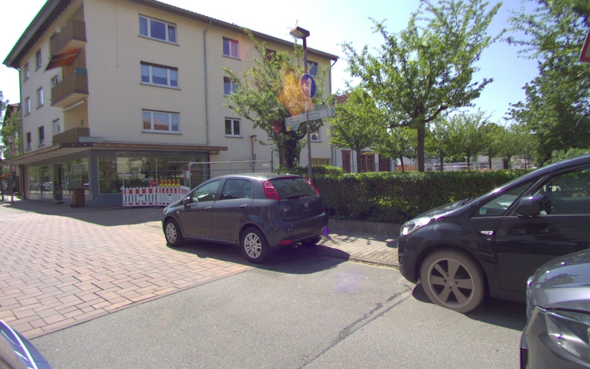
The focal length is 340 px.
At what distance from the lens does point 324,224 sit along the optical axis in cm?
612

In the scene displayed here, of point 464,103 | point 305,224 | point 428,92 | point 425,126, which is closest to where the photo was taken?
point 305,224

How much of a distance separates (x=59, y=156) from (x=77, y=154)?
355cm

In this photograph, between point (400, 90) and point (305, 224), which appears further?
point (400, 90)

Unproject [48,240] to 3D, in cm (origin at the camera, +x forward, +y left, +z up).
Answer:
(844, 597, -133)

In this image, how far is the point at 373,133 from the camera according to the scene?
16584 millimetres

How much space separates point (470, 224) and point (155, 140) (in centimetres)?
2090

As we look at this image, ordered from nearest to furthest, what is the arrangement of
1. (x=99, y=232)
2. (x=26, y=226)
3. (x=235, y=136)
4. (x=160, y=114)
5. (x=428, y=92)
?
(x=428, y=92) → (x=99, y=232) → (x=26, y=226) → (x=160, y=114) → (x=235, y=136)

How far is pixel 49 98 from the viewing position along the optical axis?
79.4 feet

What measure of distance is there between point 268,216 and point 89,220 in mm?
10414

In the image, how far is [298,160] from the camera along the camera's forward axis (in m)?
10.8

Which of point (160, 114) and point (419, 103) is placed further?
point (160, 114)

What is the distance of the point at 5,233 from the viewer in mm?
9669

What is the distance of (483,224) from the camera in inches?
134

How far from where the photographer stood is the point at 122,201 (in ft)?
59.3

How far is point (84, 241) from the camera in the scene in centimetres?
841

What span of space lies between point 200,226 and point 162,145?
1666 centimetres

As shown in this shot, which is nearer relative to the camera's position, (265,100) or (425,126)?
(425,126)

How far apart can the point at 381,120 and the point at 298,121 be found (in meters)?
2.05

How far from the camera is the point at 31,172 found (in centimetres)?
2914

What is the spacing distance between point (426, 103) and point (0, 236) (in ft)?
37.3

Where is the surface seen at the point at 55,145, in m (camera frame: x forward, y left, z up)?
(21.48, 14.94, 2.39)

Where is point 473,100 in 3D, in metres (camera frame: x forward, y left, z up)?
(6.57, -3.43, 1.57)
